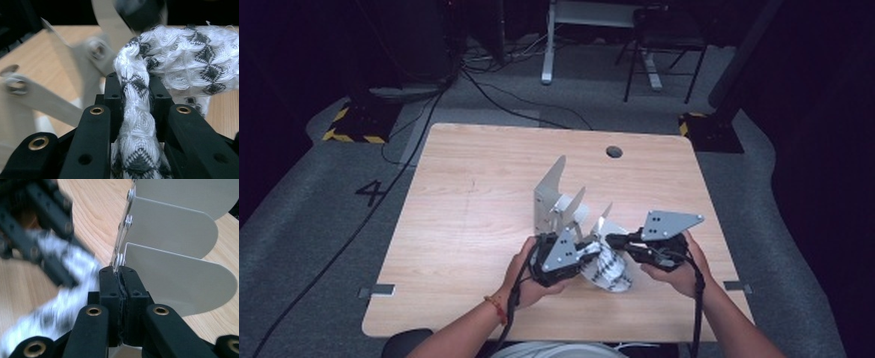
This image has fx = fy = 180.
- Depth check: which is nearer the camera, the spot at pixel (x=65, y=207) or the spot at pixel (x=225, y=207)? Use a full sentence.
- From the camera's viewpoint, the closer of the spot at pixel (x=65, y=207) and the spot at pixel (x=225, y=207) is the spot at pixel (x=65, y=207).
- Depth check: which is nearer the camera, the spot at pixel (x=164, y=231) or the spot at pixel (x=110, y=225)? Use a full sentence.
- From the camera's viewpoint, the closer of the spot at pixel (x=164, y=231) and the spot at pixel (x=110, y=225) is the spot at pixel (x=164, y=231).
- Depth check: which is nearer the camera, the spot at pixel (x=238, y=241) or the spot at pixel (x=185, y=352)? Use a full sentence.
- From the camera's viewpoint, the closer of the spot at pixel (x=238, y=241) and the spot at pixel (x=185, y=352) is the spot at pixel (x=185, y=352).
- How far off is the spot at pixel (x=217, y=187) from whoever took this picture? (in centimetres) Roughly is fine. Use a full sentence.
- Measured from the camera, the spot at pixel (x=217, y=187) is 20 cm away.
